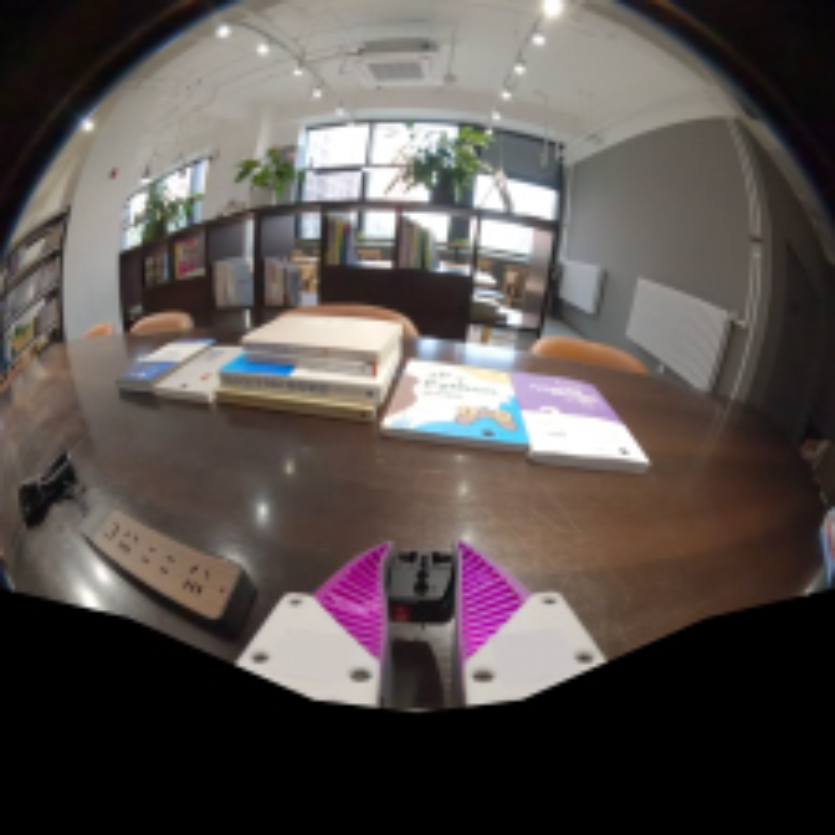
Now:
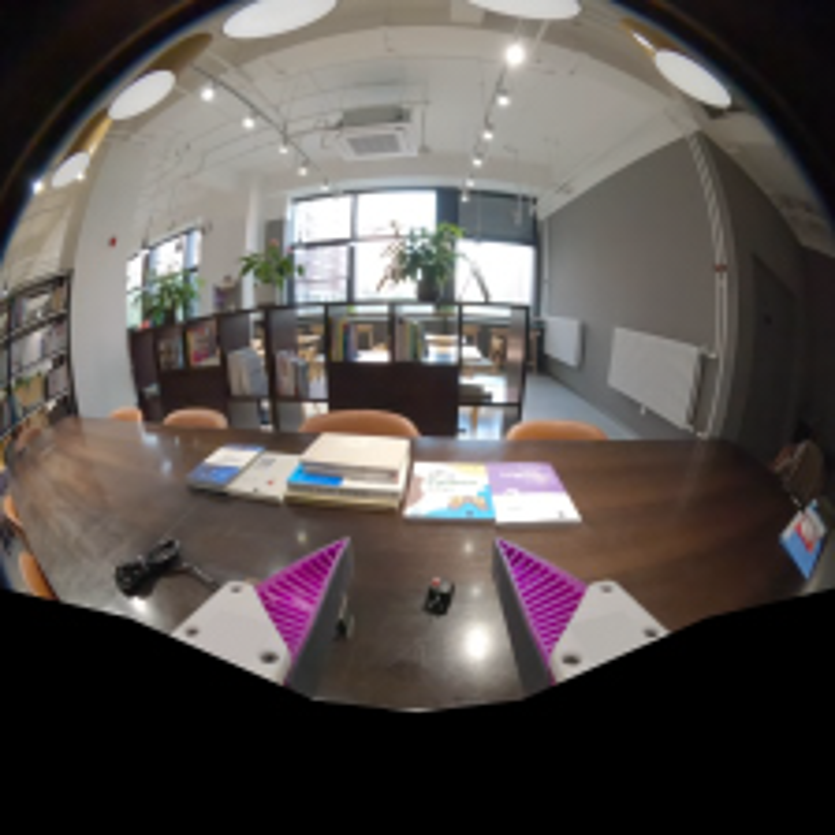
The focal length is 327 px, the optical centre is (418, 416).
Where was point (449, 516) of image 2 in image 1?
[455, 434]
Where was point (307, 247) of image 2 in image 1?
[318, 172]
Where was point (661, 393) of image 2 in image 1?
[683, 352]
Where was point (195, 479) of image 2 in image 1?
[124, 378]
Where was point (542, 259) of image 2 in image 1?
[564, 203]
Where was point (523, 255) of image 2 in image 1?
[546, 197]
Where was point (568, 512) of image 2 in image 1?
[632, 450]
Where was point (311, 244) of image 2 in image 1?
[322, 169]
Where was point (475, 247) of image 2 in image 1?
[495, 183]
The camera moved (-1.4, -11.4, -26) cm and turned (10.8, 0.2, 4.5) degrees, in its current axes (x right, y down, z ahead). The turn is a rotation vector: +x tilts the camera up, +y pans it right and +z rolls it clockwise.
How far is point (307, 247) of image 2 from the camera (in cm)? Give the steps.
In image 1: (318, 172)
Lens distortion: too large to triangulate
Depth by eye: about 563.5 cm
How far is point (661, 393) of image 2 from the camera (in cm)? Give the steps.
In image 1: (683, 352)
Lens distortion: too large to triangulate
Depth by eye: about 246.6 cm
